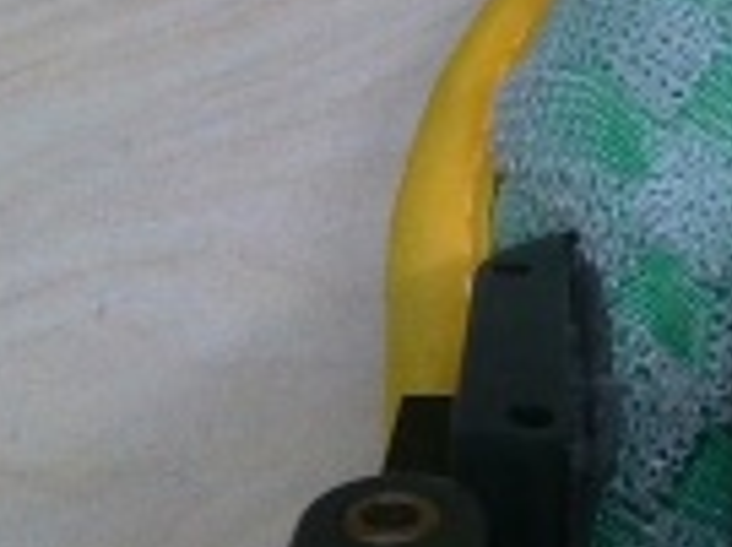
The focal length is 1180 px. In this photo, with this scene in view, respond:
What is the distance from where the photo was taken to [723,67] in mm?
106

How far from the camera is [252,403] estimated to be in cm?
13.3

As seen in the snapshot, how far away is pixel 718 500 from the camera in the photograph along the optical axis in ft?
0.30

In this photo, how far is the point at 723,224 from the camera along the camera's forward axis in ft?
0.33

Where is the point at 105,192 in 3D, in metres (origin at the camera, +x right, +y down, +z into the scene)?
(-0.029, -0.009, 0.142)

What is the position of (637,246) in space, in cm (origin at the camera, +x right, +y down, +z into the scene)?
(2.3, -0.2, 9.9)

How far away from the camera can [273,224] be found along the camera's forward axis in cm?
13.8

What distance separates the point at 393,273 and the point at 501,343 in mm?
42

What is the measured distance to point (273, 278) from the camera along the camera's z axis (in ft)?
0.45

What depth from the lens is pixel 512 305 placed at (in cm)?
9.0

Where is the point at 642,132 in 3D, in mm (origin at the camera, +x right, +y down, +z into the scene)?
(25, -13, 104)

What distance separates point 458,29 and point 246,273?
38 mm

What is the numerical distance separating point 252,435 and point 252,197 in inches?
1.08

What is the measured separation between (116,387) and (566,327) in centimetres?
6.4

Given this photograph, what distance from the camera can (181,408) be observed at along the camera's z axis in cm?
13.4

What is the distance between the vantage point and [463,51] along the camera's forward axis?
0.13 metres
